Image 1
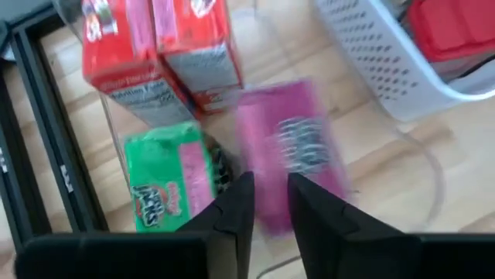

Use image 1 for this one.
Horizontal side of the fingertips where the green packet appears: left
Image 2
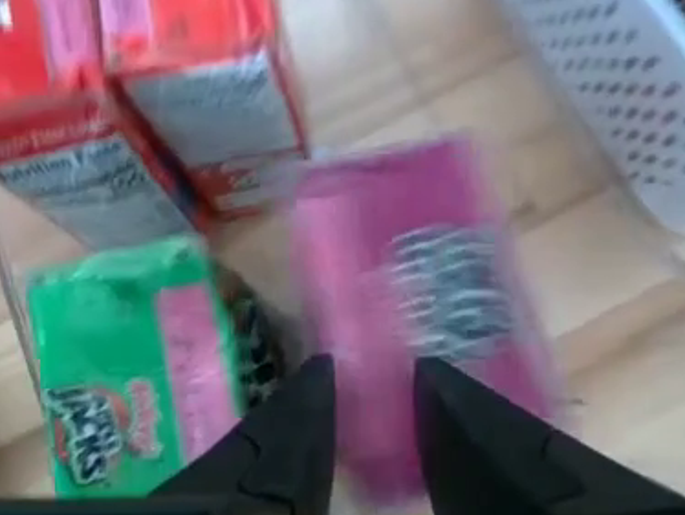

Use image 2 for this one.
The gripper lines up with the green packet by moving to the left.
